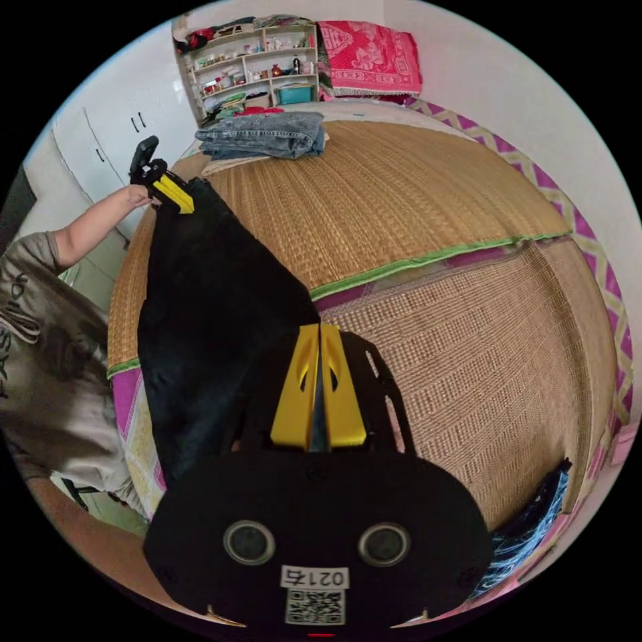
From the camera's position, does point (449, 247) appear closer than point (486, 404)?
No

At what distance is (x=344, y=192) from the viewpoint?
37.3cm

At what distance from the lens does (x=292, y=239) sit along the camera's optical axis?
32.4cm

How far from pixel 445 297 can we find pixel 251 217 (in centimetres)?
41.7

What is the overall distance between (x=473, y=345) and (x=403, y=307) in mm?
147

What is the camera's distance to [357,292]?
294mm

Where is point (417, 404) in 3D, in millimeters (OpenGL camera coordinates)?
(135, -108, -245)

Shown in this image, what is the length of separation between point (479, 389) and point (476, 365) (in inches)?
1.63

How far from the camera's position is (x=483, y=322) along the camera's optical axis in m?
0.286

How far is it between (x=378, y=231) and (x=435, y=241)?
12.8cm

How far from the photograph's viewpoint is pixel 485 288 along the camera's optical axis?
1.007 ft

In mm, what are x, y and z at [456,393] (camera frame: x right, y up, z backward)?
(208, -101, -249)

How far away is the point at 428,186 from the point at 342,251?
40.5cm

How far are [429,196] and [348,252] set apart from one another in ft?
1.111

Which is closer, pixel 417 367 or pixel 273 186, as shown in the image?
pixel 417 367

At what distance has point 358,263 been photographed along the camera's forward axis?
1.012ft

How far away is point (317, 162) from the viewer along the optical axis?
17.16 inches

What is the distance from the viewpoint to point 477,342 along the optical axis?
0.899 feet

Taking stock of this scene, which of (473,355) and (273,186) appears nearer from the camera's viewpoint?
(473,355)

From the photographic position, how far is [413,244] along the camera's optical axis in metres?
0.329

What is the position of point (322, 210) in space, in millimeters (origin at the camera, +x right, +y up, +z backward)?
(-5, 245, -350)
